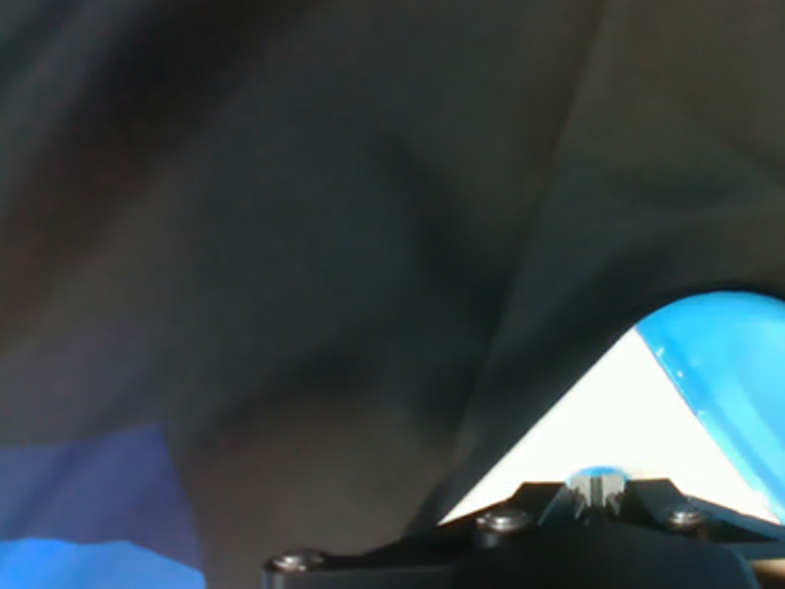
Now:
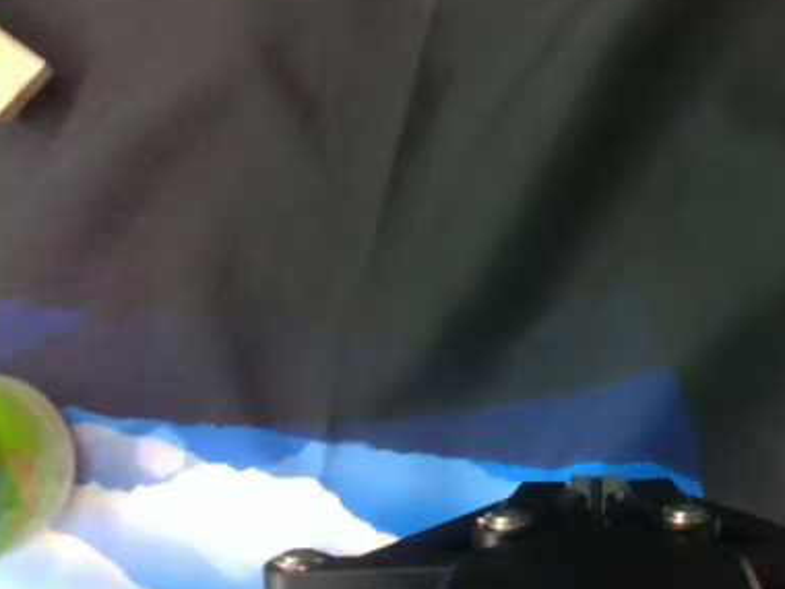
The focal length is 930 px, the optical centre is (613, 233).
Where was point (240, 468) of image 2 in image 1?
out of view
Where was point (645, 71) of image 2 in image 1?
[180, 53]
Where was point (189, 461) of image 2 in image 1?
out of view
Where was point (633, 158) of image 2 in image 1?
[153, 160]
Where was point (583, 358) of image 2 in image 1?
[60, 407]
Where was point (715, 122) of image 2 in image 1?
[267, 128]
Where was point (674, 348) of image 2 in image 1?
[182, 403]
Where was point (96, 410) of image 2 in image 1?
out of view
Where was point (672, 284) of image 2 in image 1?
[188, 323]
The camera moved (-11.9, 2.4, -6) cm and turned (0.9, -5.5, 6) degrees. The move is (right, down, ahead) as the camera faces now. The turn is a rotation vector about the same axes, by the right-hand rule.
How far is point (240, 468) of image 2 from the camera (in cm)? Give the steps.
Same point in image 1: out of view, so can't triangulate
Estimated depth ≈ 35.0 cm
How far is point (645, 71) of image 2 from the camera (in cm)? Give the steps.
Same point in image 1: (180, 53)
Lens distortion: small
Corrected for the turn = (180, 53) rotated by (-0.9, 5.5, -6) degrees = (270, 115)
Shift in x = 270 - 645 = -375 px
Pixels from centre = 270 - 613 = -343 px
Depth = (focal length * move right - pixels from centre * move ahead) / shift = (930 * (-11.9) - (-343) * (-6)) / (-375) = (-11067 - 2058) / (-375) = -13125 / (-375) = 35.0 cm
